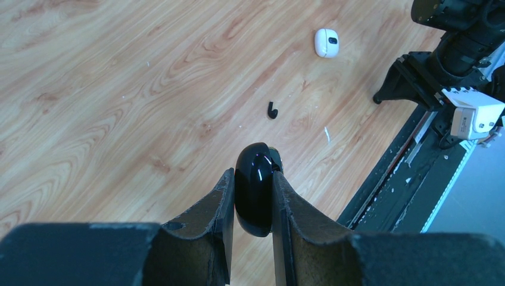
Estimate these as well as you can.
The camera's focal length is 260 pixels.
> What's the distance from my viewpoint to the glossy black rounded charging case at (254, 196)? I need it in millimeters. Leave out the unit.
134
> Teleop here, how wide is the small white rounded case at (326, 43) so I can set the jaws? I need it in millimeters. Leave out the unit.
44
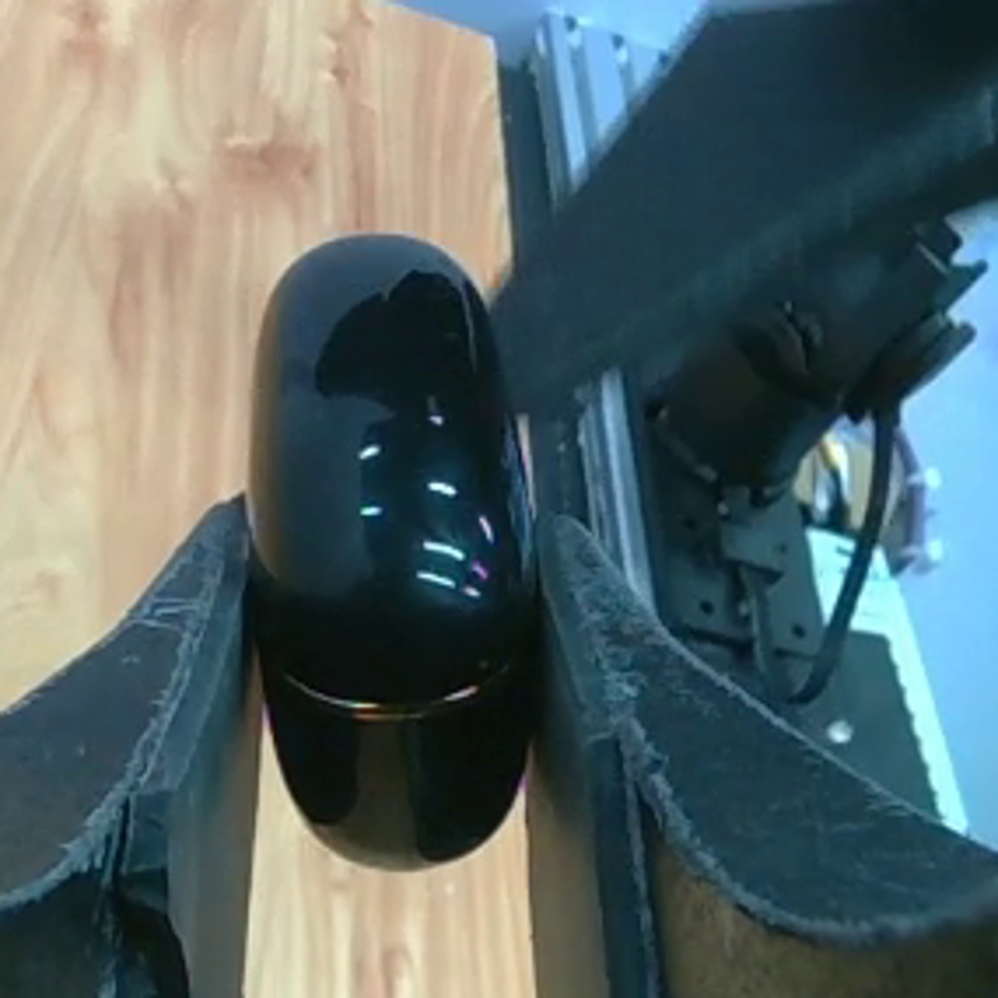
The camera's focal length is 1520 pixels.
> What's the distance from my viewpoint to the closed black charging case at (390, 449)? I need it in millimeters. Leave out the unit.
119
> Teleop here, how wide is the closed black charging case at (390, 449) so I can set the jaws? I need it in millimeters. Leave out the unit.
22
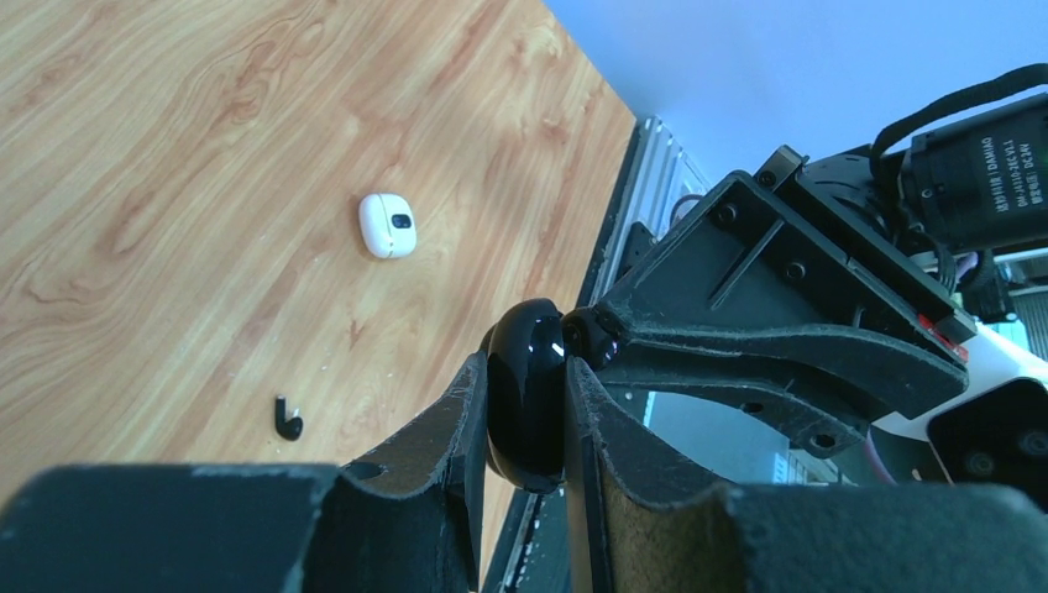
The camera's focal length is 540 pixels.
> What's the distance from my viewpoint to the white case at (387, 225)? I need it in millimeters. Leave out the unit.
432
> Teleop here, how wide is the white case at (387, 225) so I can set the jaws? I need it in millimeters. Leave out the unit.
43
